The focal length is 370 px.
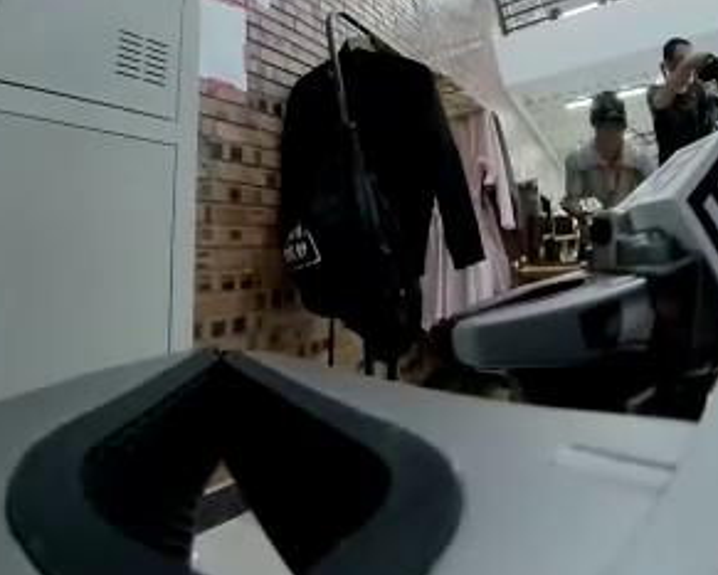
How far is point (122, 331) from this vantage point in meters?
0.342

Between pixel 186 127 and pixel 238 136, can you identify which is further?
pixel 238 136

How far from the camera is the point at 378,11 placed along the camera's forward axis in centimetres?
163.7

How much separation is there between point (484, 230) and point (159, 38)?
1.464 metres

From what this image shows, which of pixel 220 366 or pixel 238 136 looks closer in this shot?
pixel 220 366

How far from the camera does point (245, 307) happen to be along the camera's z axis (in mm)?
1009

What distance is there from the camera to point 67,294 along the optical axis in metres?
0.287

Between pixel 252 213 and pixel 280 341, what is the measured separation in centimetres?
39.6

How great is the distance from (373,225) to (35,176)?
0.698 meters

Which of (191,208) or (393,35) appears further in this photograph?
(393,35)

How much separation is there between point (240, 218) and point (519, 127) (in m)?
4.452

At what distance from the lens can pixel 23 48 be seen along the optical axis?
201 mm

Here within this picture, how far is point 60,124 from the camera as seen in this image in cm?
25.2

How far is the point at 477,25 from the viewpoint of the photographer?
134.92 inches

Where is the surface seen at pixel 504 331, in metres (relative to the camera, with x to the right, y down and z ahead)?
(0.070, 0.023, 0.194)

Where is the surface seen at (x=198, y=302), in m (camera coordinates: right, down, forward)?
(-0.379, 0.051, 0.873)

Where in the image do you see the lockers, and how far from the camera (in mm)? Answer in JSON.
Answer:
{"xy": [30, 255], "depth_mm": 251}

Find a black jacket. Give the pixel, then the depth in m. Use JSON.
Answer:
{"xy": [363, 193], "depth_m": 0.864}

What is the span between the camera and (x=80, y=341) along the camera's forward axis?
30.4 cm
